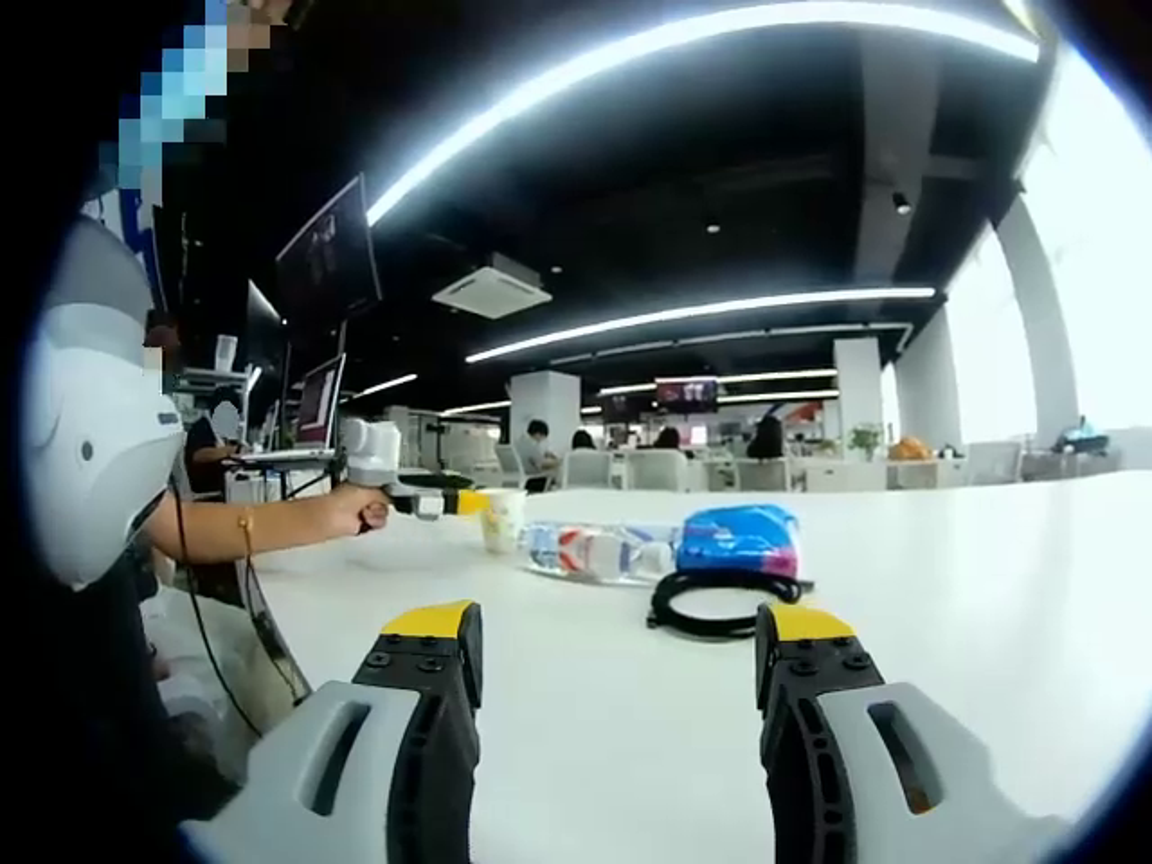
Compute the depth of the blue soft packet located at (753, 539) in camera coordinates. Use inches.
15.1 in

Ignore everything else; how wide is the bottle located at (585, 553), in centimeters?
6.0 cm

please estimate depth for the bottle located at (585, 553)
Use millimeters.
387 mm

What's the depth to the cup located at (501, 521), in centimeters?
50.1 cm

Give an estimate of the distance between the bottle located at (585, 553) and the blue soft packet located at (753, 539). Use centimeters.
18.0 cm

